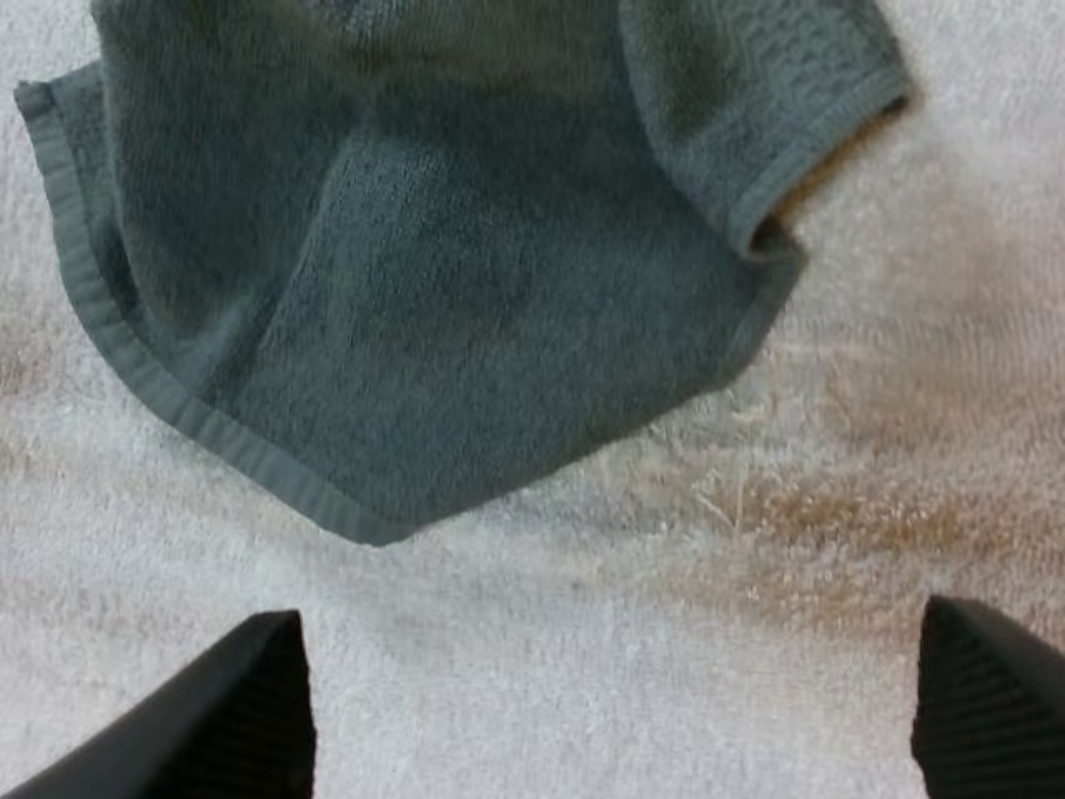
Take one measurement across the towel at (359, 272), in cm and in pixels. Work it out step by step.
Real size: about 26.4 cm
Endpoints: (62, 272), (799, 272)
Size in pixels = 799 - 62 = 737 px
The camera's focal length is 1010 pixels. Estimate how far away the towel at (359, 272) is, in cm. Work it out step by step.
Depth = focal length * real size / size in pixels = 1010 * 26.4 / 737 = 36.2 cm
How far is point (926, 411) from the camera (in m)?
0.301
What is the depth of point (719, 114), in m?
0.307
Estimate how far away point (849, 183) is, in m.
0.310
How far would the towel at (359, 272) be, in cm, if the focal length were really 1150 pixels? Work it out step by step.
Depth = focal length * real size / size in pixels = 1150 * 26.4 / 737 = 41.2 cm
